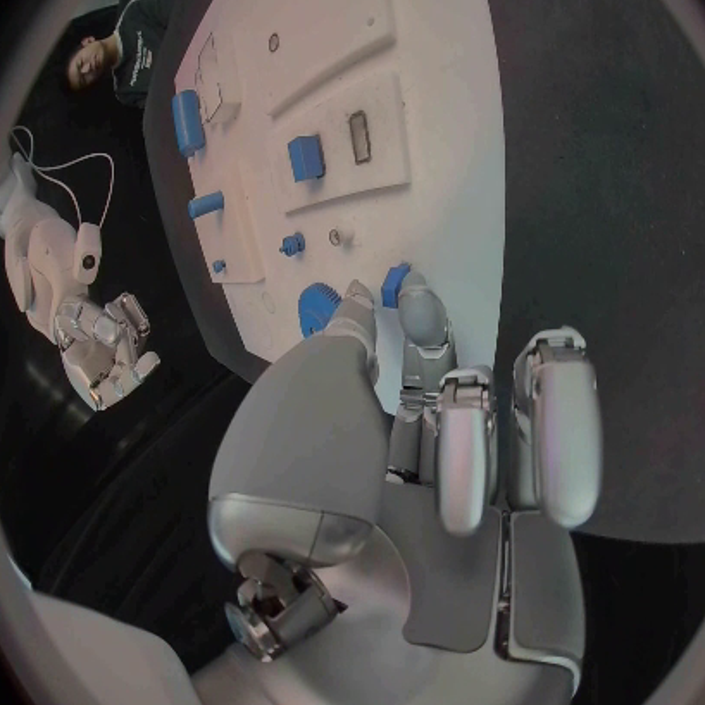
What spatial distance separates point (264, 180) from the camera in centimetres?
18.6

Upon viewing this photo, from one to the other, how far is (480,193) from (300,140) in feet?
0.361

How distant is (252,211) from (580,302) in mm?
279

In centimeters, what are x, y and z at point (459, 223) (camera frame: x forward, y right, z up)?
(11.7, 6.0, 5.9)

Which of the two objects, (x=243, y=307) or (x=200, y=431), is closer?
(x=243, y=307)

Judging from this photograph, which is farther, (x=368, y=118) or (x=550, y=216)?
(x=368, y=118)

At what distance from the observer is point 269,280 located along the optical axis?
0.252 m

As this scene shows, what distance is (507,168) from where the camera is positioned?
8.9 centimetres

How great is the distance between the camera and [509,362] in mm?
135

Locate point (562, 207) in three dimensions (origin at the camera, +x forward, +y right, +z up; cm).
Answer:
(8.0, 10.5, 6.0)

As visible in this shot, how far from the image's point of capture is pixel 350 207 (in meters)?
0.154

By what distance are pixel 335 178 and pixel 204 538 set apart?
26.59 inches

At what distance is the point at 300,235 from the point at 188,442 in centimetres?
81.4

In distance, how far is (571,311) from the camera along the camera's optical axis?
0.097m

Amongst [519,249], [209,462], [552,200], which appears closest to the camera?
[552,200]

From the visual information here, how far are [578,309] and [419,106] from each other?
129mm

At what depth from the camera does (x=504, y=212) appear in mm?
100

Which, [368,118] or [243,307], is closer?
[368,118]

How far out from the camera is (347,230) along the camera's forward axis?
16.4 cm

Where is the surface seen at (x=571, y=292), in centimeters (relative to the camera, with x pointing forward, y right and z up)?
(9.4, 12.2, 2.7)

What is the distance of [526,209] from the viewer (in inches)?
3.63

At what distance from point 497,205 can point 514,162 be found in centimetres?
2.1

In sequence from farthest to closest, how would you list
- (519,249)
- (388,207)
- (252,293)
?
(252,293) → (388,207) → (519,249)
